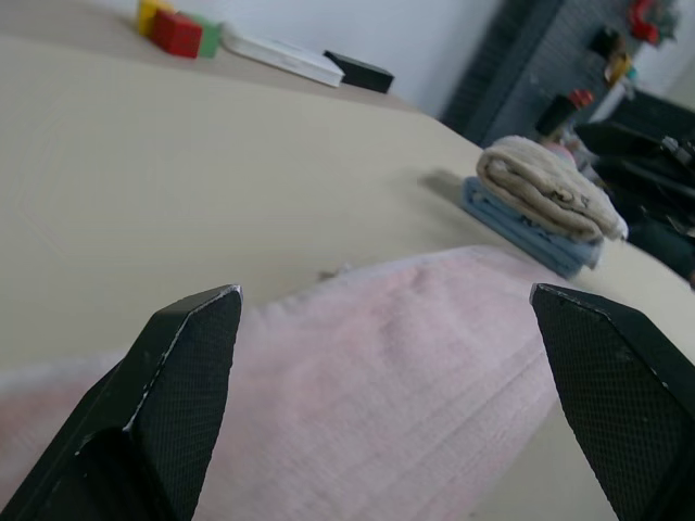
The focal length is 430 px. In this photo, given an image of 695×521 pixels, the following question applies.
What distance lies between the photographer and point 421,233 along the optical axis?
381 millimetres

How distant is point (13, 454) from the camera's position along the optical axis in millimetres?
120

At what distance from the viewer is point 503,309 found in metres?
0.305

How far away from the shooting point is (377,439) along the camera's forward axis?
174 millimetres

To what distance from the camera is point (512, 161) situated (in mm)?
459

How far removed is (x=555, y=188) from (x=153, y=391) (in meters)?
0.477

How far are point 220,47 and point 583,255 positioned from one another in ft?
1.937

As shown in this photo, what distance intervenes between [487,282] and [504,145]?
0.783 feet

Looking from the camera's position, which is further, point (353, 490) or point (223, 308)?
point (353, 490)

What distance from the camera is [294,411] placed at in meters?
0.168

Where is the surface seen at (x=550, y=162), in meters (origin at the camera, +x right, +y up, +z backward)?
(0.234, 0.115, -0.488)

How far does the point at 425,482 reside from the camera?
16.8 centimetres

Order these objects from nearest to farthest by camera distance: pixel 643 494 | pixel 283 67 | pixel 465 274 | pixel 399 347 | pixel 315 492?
pixel 643 494
pixel 315 492
pixel 399 347
pixel 465 274
pixel 283 67

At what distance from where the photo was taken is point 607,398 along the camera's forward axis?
0.073m

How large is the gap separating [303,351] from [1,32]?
1.367 ft

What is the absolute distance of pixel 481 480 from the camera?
0.182 metres

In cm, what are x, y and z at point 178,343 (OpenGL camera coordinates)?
(-2.8, -1.3, -6.9)

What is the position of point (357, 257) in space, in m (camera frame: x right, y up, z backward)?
(0.007, 0.003, -0.298)

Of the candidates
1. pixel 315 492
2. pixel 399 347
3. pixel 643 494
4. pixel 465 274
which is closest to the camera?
pixel 643 494

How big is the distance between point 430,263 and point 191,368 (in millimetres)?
257

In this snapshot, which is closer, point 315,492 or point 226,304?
point 226,304

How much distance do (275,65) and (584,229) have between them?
0.519 metres

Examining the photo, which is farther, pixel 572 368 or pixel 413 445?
pixel 413 445
